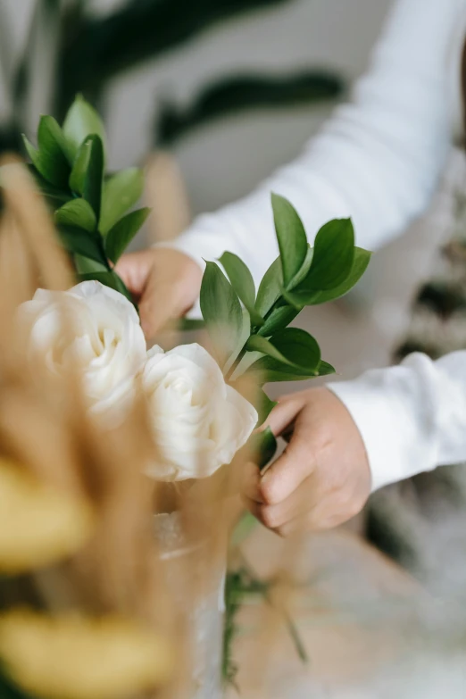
Input: For this image, determine the depth of the surface at column 2, row 464. (in centimeters)
Output: 46.0 centimetres
Input: For the log: distance between the leafy branch at column 275, row 306 and the white rose at column 193, row 413? (in centimeters)
Output: 12.0 centimetres
Input: Nearer to camera: the white rose at column 193, row 413, or the leafy branch at column 275, row 306?
Output: the white rose
Input: The green houseplant leaf at column 220, row 312 is how far from the surface at column 137, row 361? (in centimeters)
Output: 6.4 centimetres
Input: Find the depth of the surface at column 137, row 361. (in centimeters)
Output: 53.8 centimetres
Input: Work out how far the green houseplant leaf at column 220, row 312 is from the camera's viewpoint. (in centimeters)
Output: 56.2 centimetres
Input: Report the depth value at the surface at column 291, row 350. (in centimeters)
Output: 57.3 centimetres
Input: So how far away from us is the surface at column 8, row 355 in this picture? (in centimeters)
Output: 44.4 centimetres
